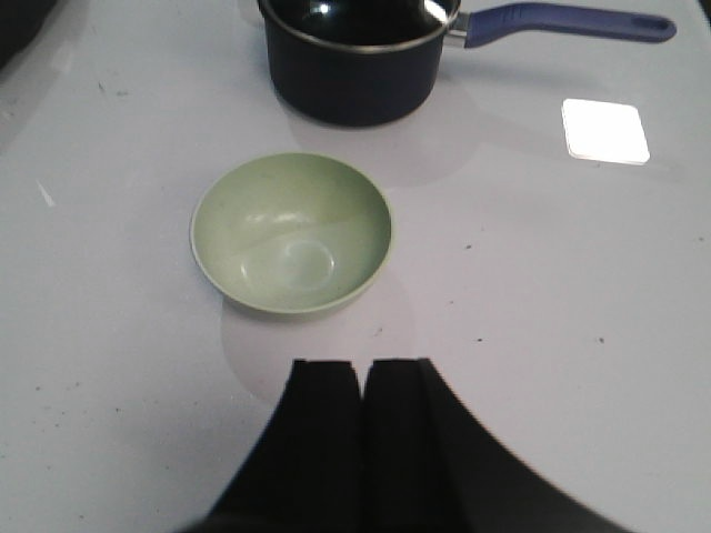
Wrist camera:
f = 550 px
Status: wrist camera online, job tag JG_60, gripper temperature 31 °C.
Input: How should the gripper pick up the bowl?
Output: Open the jaws over the rim, close gently on one side wall, and lift slowly so the bowl doesn't slip.
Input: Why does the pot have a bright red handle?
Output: The pot's handle isn't red; it is dark blue.
Input: What distance is the pot at [357, 61] from the camera at? (in millimetres)
Output: ~433 mm.
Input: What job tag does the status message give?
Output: The job tag is JG_60.
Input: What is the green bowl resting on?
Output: The green bowl is resting on a whitish, marked tabletop.
